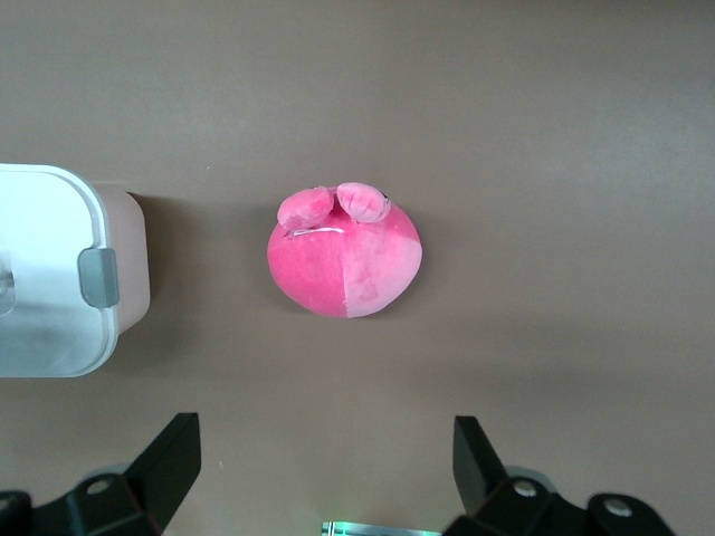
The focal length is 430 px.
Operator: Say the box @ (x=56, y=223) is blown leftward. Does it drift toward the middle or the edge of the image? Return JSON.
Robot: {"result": "the edge"}
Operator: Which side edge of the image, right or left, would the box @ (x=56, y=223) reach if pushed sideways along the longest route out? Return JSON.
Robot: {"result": "right"}
